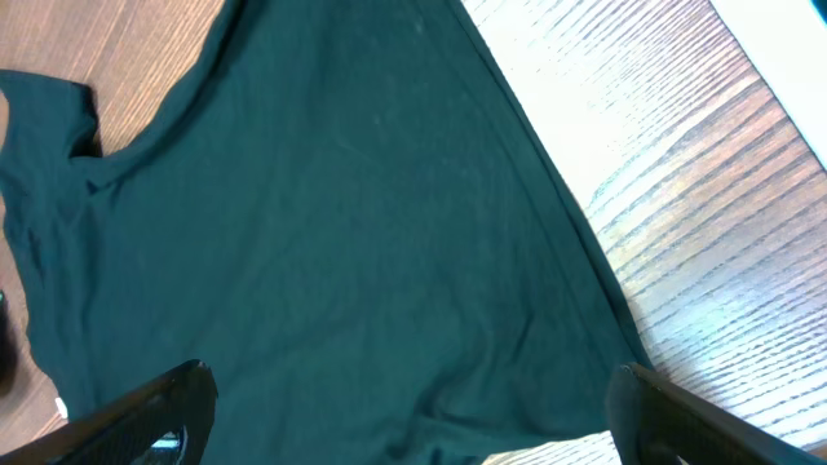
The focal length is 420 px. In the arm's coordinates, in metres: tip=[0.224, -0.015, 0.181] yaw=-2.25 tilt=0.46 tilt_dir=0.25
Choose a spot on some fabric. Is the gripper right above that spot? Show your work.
Fabric: at (323, 233)
Where the gripper would land: (520, 242)
Gap right in the picture ≈ -0.151 m
Gap up in the picture ≈ -0.005 m (measured in the arm's xy plane; from this camera angle, the point appears above the landing spot)
Picture right, in the arm's axes = (cos(yaw), sin(yaw)) = (cos(-2.25), sin(-2.25)) = (-0.628, -0.778)
Picture up, in the arm's axes = (-sin(yaw), cos(yaw)) = (0.778, -0.628)
Move = gap right × picture right + gap up × picture up = -0.151 × (-0.628, -0.778) + (-0.005) × (0.778, -0.628) = (0.091, 0.121) m
Target = tip + move = (0.224, -0.015) + (0.091, 0.121) = (0.315, 0.106) m
Length of the move = √(0.091² + 0.121²) = 0.151 m
Lined up (within 0.02 m)? 0.151 ≥ 0.02, so no
